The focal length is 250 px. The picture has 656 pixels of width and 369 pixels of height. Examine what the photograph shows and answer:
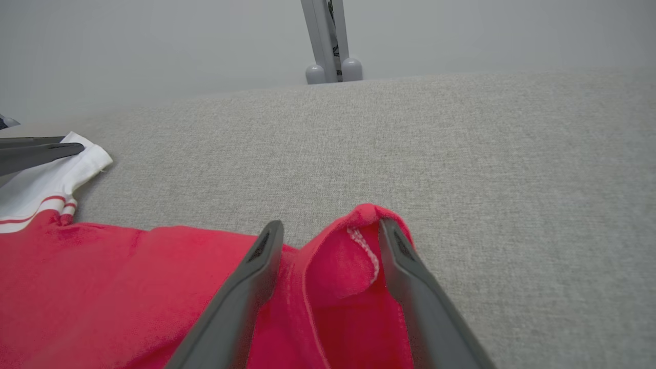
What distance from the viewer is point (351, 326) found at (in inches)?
4.28

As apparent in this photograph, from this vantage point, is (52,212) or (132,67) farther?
(132,67)

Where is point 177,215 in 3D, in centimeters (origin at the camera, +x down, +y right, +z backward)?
(0.7, -9.9, -16.6)

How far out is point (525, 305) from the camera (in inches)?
4.22

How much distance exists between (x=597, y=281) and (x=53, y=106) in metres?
1.06

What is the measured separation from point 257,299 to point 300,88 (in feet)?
0.70

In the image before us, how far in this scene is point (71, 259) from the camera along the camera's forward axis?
149mm

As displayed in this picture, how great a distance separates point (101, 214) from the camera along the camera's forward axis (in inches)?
7.11

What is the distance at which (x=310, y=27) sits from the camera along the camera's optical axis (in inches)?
17.28

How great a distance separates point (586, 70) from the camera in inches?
7.72

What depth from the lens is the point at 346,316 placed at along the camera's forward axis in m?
0.11

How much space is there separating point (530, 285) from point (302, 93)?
21.8cm

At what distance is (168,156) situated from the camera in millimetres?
207

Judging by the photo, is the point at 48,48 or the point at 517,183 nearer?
the point at 517,183

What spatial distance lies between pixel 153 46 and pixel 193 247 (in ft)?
1.83

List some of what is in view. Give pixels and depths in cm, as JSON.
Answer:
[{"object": "grey upright post", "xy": [325, 42], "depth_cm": 46.0}]

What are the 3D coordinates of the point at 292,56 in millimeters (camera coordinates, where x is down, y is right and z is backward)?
(-284, -67, -482)

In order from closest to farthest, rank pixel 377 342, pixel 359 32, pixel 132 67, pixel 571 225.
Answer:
pixel 377 342
pixel 571 225
pixel 359 32
pixel 132 67
